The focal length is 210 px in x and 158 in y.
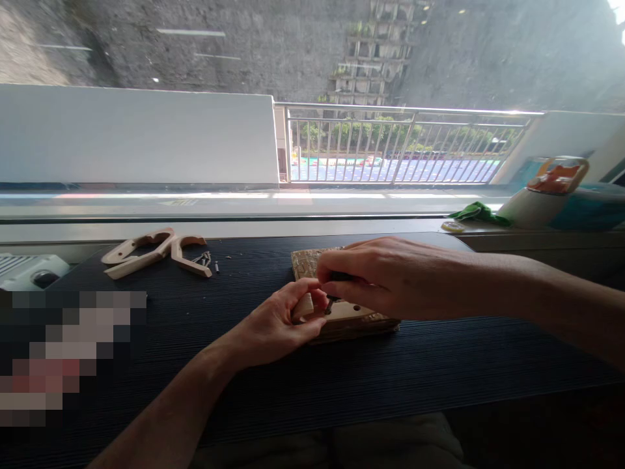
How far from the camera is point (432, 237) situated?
49.7 cm

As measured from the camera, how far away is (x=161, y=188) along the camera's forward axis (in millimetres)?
521

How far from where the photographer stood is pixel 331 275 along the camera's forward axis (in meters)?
0.17

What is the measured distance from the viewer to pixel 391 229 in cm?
55.6

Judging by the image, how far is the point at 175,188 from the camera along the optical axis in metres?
0.53

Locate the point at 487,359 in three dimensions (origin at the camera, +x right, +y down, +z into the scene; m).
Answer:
(0.203, 0.193, 0.234)

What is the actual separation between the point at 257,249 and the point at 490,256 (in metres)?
0.39

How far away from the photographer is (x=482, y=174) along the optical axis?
3.26 meters

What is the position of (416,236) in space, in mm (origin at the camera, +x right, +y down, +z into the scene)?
(257, 8, 507)

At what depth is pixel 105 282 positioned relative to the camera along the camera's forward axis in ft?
1.07

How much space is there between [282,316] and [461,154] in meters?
3.92

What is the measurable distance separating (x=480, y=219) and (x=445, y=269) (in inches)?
26.14

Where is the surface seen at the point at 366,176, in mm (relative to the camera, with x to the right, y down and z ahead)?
(776, -1107, 3012)

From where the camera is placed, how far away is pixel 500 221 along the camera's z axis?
0.59 meters

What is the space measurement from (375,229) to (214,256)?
0.40 meters

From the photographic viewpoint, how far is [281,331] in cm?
19.3

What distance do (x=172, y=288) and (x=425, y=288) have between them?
375mm
